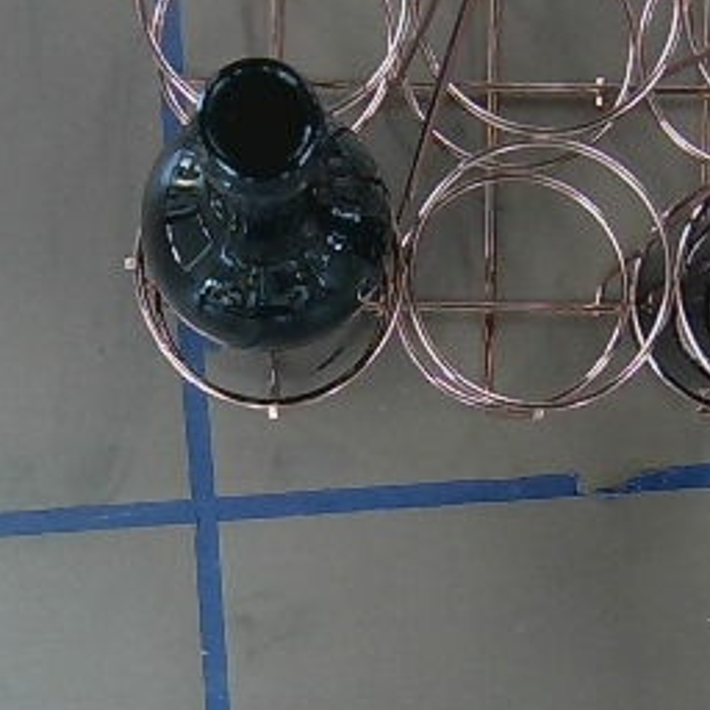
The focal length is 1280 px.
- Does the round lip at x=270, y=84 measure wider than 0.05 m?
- No.
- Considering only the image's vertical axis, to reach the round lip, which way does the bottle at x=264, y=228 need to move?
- Up.
